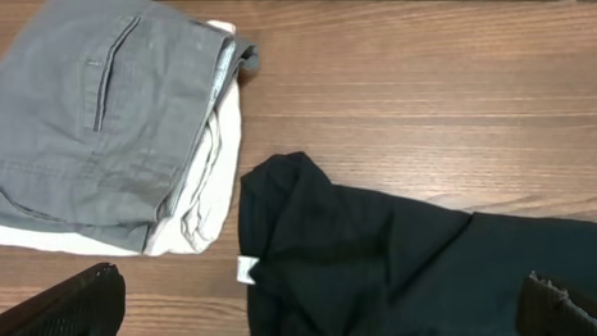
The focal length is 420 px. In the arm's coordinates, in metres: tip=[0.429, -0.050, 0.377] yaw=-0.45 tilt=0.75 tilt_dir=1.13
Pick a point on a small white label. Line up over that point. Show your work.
Small white label: pixel (243, 272)
Where the gripper would land: (324, 272)
Error right in the image: about -0.089 m
Error up in the image: about -0.001 m
Image right, in the arm's axes = (cos(yaw), sin(yaw)) = (cos(-0.45), sin(-0.45)) = (0.900, -0.435)
Image up, in the arm's axes = (-sin(yaw), cos(yaw)) = (0.435, 0.900)
Move = error right * image right + error up * image up = -0.089 * (0.900, -0.435) + (-0.001) * (0.435, 0.900) = (-0.081, 0.038) m
New position = tip + move = (0.429, -0.050) + (-0.081, 0.038) = (0.348, -0.012) m
Distance to move = sqrt((-0.081)^2 + 0.038^2) = 0.089 m
Lined up before the move (within 0.02 m)? 0.089 >= 0.02, so no
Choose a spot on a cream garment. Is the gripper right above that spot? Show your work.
Cream garment: pixel (207, 191)
Where the gripper would land: (324, 272)
Error right in the image: about -0.129 m
Error up in the image: about 0.084 m
Image right, in the arm's axes = (cos(yaw), sin(yaw)) = (cos(-0.45), sin(-0.45)) = (0.900, -0.435)
Image up, in the arm's axes = (-sin(yaw), cos(yaw)) = (0.435, 0.900)
Move = error right * image right + error up * image up = -0.129 * (0.900, -0.435) + 0.084 * (0.435, 0.900) = (-0.080, 0.132) m
New position = tip + move = (0.429, -0.050) + (-0.080, 0.132) = (0.349, 0.082) m
Distance to move = sqrt((-0.080)^2 + 0.132^2) = 0.154 m
Lined up (within 0.02 m)? 0.154 >= 0.02, so no
